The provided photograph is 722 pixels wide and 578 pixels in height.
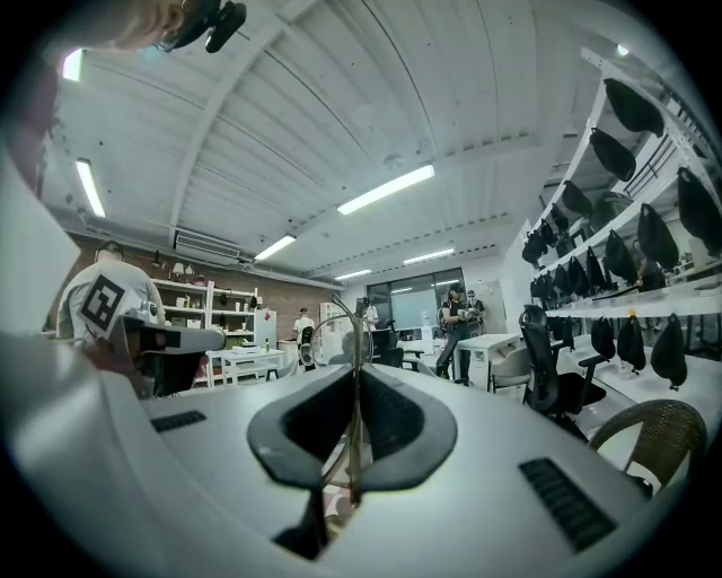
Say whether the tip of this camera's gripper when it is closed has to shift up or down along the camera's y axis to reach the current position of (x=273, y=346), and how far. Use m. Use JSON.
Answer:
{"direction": "down", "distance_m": 1.401}

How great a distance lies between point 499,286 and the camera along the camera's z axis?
3.50 meters

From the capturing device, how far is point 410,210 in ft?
8.38

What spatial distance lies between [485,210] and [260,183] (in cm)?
352.7

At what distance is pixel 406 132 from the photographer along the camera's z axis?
1288 millimetres

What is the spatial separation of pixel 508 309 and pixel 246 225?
19.052ft

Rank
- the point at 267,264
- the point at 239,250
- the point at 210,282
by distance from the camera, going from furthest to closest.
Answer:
the point at 267,264
the point at 239,250
the point at 210,282

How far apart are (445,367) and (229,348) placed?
3524 millimetres

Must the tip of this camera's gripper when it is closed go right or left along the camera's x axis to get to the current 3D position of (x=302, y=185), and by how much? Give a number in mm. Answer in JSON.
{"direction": "left", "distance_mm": 716}

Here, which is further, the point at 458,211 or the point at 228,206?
the point at 458,211

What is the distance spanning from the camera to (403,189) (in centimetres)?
209.2

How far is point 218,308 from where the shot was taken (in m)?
2.72

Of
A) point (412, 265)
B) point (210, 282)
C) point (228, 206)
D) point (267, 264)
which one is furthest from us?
point (412, 265)

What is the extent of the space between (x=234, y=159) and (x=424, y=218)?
2.88m

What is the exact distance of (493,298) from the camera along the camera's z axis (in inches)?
138.91

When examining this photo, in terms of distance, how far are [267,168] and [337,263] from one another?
10.096 ft

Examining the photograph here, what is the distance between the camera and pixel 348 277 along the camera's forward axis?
4.56 meters

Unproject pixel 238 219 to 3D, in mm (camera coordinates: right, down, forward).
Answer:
(-1983, -1020, 2321)

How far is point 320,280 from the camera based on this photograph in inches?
192.77

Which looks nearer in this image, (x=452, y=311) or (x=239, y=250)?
(x=452, y=311)

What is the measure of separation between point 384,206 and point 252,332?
3.46 m

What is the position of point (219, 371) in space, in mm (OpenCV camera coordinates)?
(-2625, 1670, 2397)

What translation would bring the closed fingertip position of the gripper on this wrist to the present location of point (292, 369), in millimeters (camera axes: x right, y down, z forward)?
(-696, 854, 1470)

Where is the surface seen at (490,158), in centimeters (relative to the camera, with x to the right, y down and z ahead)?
(133.4, -127.4, 125.7)

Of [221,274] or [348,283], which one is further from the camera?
[348,283]

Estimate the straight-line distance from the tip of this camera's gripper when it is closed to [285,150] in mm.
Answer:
2042

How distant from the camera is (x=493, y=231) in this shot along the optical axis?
117.72 inches
